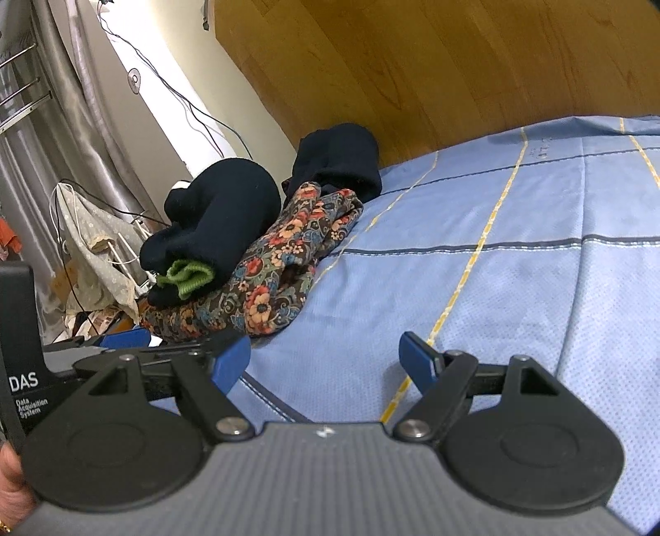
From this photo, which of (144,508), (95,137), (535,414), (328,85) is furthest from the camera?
(95,137)

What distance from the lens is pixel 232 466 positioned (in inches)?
1.87

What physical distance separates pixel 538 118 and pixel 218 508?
0.423 m

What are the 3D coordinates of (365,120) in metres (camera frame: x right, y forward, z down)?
(0.050, 0.453, -0.255)

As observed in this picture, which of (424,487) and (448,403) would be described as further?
(448,403)

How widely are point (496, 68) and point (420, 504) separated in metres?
0.412

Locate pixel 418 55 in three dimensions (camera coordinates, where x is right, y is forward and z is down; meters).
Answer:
(0.113, 0.324, -0.300)

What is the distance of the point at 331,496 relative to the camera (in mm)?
42

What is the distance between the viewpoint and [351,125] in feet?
1.527

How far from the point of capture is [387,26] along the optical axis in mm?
318

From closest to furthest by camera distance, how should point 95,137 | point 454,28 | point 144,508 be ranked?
point 144,508, point 454,28, point 95,137

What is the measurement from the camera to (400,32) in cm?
31.4

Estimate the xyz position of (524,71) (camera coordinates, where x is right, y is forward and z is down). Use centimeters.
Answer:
(22.2, 24.8, -24.1)

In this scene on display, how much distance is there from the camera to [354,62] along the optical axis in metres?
0.391

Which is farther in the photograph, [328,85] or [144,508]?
[328,85]

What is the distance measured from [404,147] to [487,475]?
0.467m

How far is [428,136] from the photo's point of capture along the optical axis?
0.397m

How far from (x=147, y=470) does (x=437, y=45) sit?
1.489ft

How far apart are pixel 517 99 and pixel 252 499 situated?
1.371ft

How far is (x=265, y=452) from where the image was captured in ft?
0.172

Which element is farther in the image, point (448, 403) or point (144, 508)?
point (448, 403)

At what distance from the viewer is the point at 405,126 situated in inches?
16.25

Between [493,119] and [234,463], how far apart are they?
42.1 centimetres
